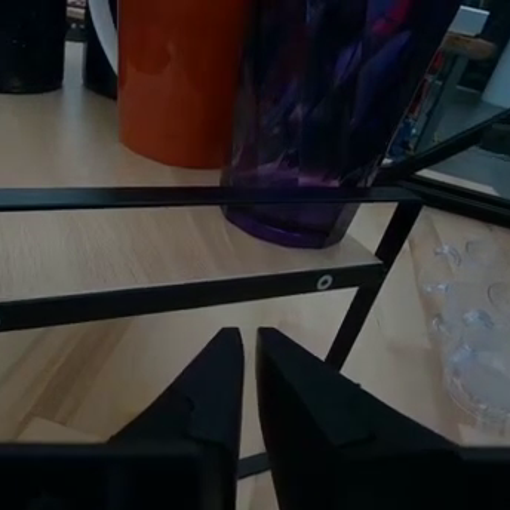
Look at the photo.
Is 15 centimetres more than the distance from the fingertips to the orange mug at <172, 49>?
No.

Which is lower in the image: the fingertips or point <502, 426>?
Point <502, 426>.

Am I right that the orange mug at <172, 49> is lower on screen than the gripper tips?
No.

